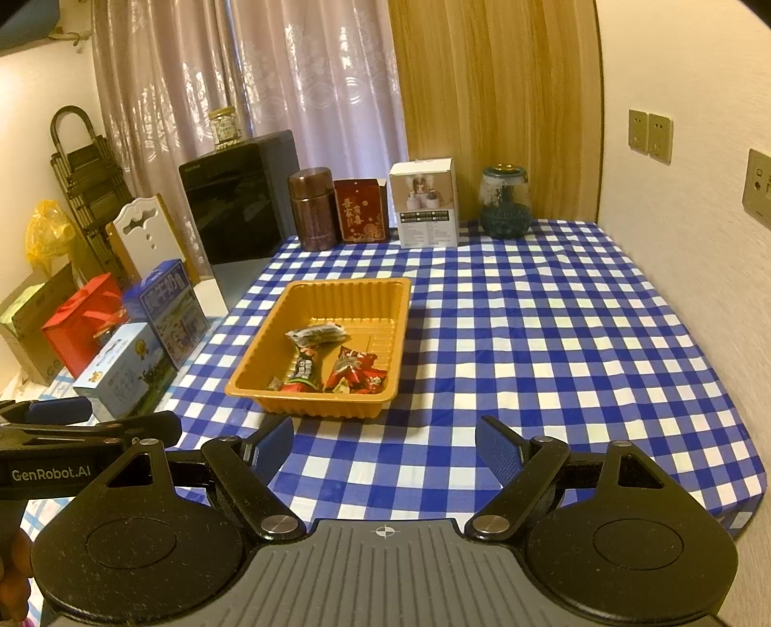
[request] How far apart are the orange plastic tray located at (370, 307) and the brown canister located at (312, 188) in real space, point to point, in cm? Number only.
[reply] 37.8
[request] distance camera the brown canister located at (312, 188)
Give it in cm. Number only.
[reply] 78.8
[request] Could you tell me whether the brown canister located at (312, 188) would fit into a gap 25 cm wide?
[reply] Yes
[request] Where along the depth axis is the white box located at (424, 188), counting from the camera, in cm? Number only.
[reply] 72.4
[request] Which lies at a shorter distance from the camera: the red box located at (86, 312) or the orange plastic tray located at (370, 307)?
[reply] orange plastic tray
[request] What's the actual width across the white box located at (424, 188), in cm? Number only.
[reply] 13.9
